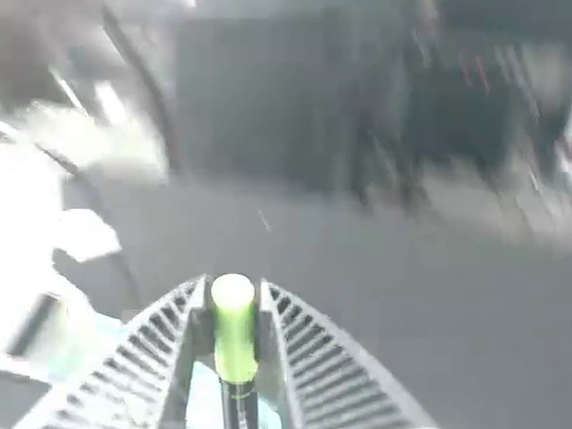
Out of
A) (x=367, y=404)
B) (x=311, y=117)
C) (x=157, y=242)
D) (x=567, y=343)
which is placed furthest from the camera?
(x=311, y=117)

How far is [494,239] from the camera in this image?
0.540 metres

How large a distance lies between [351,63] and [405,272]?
0.422 meters

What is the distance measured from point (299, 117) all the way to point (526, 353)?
0.494 metres

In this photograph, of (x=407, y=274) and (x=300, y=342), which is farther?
(x=407, y=274)

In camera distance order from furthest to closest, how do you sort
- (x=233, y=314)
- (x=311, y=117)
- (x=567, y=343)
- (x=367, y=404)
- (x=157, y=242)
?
(x=311, y=117)
(x=157, y=242)
(x=567, y=343)
(x=233, y=314)
(x=367, y=404)

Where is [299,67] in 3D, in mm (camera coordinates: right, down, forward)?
(21, -222, 782)

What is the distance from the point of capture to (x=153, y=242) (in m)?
0.611

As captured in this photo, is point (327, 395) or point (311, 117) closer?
point (327, 395)

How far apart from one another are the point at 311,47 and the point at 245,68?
0.337ft

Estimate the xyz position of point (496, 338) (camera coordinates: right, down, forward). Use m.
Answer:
(0.178, 0.105, 0.455)

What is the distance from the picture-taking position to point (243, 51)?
2.524ft

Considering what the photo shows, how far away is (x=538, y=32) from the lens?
1.194 m

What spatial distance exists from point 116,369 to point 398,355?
0.395 metres

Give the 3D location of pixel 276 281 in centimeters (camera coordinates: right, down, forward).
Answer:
(-1.0, 6.9, 53.6)

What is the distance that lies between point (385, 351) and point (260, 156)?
0.476 meters

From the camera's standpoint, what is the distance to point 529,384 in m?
0.420

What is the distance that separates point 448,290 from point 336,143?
392 millimetres

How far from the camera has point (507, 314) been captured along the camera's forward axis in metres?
0.472

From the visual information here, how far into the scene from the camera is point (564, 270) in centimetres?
49.9

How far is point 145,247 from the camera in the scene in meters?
0.606

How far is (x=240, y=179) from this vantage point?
89.0cm

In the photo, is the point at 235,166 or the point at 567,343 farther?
the point at 235,166
